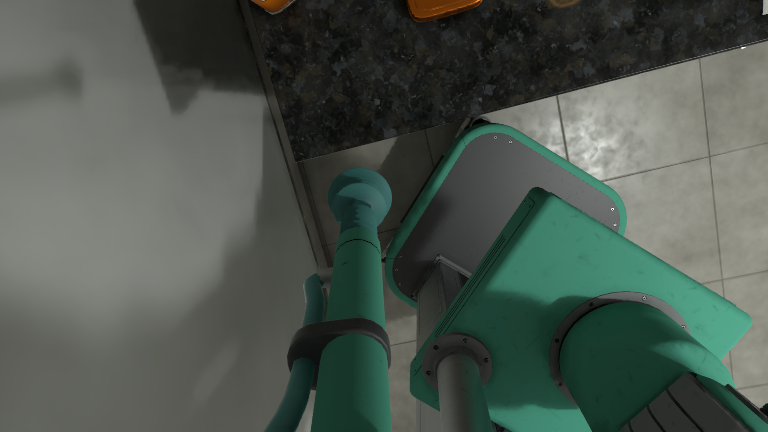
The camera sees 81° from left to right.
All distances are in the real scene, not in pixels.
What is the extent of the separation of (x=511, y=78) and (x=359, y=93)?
0.526 ft

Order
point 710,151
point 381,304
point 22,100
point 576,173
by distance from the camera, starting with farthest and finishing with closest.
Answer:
point 710,151 → point 576,173 → point 22,100 → point 381,304

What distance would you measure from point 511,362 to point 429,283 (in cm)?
57.3

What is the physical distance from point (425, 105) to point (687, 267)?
4.386ft

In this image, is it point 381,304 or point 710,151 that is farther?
point 710,151

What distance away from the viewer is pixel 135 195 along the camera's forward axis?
64.1cm

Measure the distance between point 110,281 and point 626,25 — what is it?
0.652m

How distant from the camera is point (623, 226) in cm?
114.1

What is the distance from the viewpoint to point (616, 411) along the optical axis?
0.457 m

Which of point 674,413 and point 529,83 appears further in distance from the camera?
point 529,83

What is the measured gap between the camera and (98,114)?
1.986 ft

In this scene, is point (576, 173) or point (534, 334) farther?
point (576, 173)

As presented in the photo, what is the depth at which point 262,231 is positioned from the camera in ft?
3.461

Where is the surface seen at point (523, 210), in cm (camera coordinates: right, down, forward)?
(17.7, -0.7, 56.8)

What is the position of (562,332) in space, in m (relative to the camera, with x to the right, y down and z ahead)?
(0.223, 0.145, 0.560)

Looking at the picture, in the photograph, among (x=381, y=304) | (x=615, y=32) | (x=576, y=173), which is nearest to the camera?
(x=381, y=304)

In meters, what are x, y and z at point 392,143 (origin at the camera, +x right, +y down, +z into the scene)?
(0.026, -0.225, 1.394)

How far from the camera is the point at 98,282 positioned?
1.767 ft

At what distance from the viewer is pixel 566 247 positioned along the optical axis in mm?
537

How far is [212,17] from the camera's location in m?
1.058

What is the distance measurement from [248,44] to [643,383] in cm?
122.2

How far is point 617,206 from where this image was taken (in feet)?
3.710

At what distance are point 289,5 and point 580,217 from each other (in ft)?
1.318
